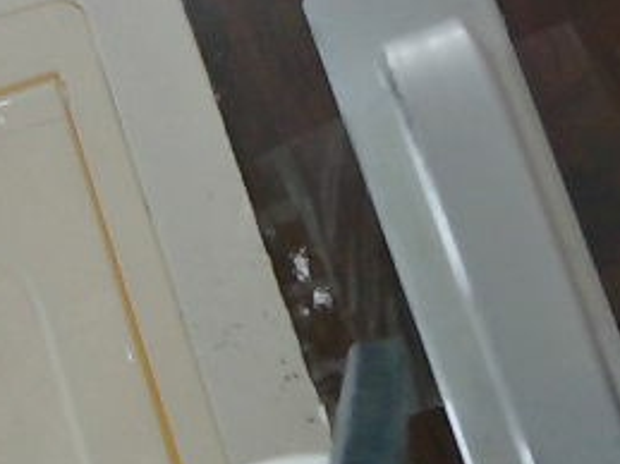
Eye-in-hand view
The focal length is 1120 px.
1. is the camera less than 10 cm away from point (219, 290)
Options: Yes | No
No
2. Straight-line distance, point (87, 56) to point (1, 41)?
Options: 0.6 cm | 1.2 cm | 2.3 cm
2.3 cm
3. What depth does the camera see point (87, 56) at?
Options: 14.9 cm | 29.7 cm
29.7 cm
